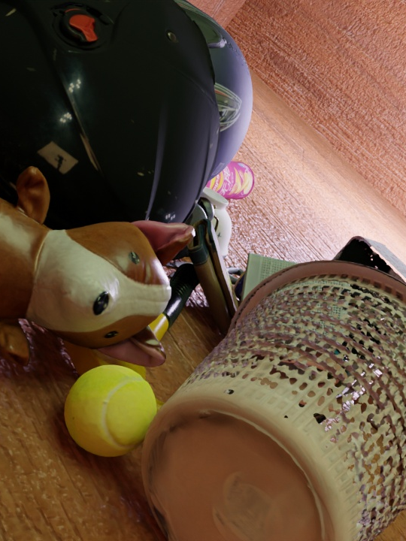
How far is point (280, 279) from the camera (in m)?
0.700
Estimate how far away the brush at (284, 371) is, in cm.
72.6
